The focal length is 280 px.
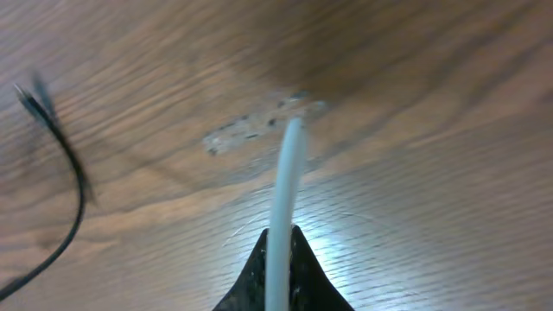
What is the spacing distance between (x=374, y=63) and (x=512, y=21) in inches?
2.74

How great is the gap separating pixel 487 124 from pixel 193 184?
0.600ft

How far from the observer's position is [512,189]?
156mm

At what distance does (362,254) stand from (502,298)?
0.275 ft

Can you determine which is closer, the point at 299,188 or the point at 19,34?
the point at 299,188

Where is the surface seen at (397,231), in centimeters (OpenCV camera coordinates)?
(7.6, 4.7, 17.2)

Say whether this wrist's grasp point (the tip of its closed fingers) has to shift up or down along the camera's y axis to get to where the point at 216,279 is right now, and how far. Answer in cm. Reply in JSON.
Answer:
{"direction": "down", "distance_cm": 5.6}

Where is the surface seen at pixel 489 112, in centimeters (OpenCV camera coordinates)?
(11.8, -2.3, 15.2)

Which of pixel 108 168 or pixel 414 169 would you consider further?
pixel 108 168

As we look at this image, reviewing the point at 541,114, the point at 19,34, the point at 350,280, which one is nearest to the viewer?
the point at 541,114

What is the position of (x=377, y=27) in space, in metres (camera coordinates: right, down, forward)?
(0.058, -0.071, 0.156)

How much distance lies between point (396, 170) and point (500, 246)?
7.4 centimetres

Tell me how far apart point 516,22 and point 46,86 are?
30.1cm

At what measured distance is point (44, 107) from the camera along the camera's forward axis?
21.0 centimetres

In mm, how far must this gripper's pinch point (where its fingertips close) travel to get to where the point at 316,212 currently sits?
90

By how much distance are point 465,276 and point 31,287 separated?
33.8 centimetres

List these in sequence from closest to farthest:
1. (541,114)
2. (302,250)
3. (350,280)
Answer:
1. (302,250)
2. (541,114)
3. (350,280)

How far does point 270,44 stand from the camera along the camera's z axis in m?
0.169

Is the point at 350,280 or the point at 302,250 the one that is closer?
the point at 302,250

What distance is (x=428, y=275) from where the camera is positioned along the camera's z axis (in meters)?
0.173

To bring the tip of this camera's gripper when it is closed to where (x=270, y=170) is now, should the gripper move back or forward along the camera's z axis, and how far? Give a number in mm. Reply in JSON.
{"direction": "forward", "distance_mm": 87}

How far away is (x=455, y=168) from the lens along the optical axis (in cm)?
16.0

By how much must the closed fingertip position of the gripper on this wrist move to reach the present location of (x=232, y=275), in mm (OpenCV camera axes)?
(-29, 52, 106)

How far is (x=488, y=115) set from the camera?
0.499ft

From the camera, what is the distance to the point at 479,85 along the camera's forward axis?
151 millimetres

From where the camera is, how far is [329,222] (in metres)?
0.180

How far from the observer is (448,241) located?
16.7cm
